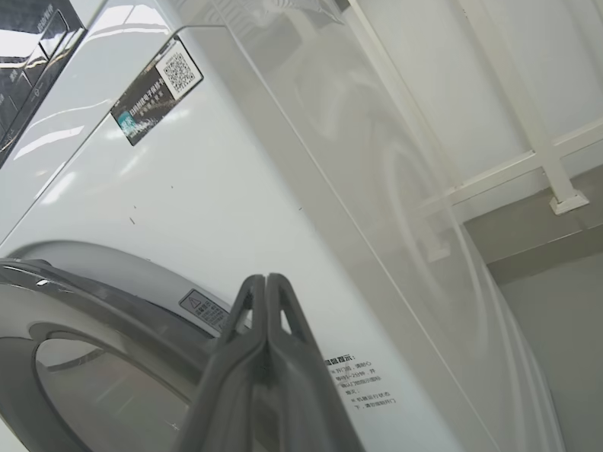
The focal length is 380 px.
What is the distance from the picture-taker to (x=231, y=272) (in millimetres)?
218

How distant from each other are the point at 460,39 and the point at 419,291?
757 mm

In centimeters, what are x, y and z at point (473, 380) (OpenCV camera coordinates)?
(12.7, 11.5, 29.3)

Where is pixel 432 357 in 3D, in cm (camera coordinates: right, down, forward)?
(8.0, 8.2, 24.2)

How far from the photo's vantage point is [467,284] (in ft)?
1.34

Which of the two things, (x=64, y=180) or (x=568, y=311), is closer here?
(x=64, y=180)

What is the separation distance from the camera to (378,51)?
2.882 feet

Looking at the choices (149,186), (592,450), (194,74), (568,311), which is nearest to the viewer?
(194,74)

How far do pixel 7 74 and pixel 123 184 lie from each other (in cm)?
12.0

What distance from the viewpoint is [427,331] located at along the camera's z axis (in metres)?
0.26

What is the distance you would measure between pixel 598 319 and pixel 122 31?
2.813 feet

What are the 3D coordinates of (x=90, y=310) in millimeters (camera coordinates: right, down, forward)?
(-120, 49, 197)

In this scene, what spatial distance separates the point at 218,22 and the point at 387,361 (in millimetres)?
210

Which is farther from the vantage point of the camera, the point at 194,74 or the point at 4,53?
the point at 4,53

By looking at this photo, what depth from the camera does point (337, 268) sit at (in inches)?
7.75

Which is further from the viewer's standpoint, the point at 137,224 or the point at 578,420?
the point at 578,420

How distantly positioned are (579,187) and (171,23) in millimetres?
1010

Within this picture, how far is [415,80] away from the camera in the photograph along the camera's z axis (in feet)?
2.90

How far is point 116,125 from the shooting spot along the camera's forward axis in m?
0.21

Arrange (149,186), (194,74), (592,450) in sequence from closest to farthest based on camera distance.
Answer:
(194,74) < (149,186) < (592,450)

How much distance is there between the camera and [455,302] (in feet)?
1.11

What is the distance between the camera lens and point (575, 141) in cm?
83.8

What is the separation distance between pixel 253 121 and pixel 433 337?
18.4cm
